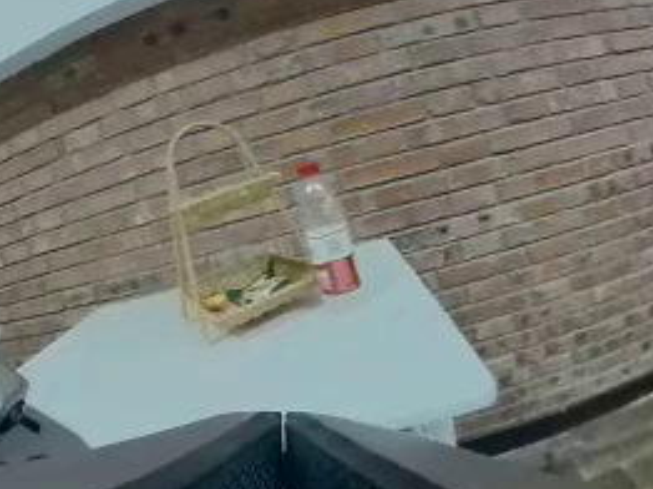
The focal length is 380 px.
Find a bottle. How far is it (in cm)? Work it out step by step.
Pixel: (325, 228)
Endpoints: (303, 164), (342, 293)
Apparent size = √((342 - 303)² + (293 - 164)²) = 135 px
Actual size ≈ 19.2 cm
Distance = focal length × actual size / apparent size = 380 × 19.2 / 135 = 54.0 cm
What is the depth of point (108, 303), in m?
1.000
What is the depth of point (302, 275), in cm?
62.6
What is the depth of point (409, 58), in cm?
80.1
